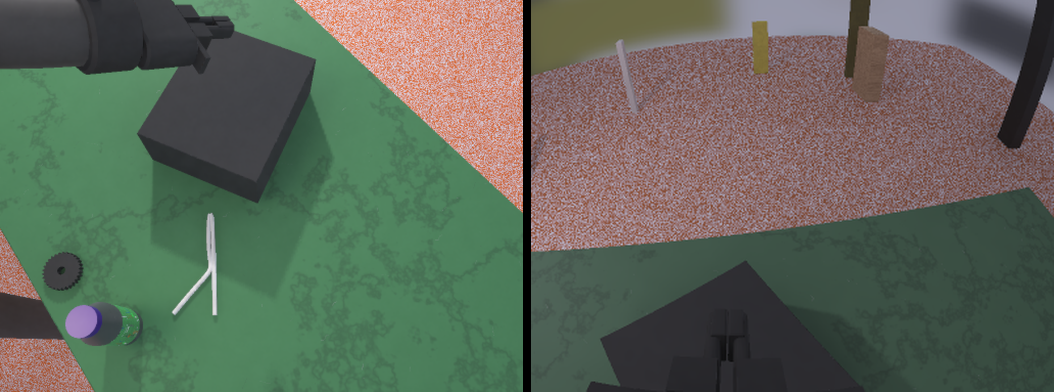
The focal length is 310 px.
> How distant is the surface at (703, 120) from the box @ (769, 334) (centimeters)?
222 cm.
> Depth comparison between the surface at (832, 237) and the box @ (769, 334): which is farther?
The surface at (832, 237).
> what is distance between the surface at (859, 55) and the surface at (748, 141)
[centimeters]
136 cm.
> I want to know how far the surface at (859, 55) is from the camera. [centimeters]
257 cm.
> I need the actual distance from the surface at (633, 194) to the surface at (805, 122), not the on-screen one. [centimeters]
134 cm.
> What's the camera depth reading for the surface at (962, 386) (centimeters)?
29 cm.
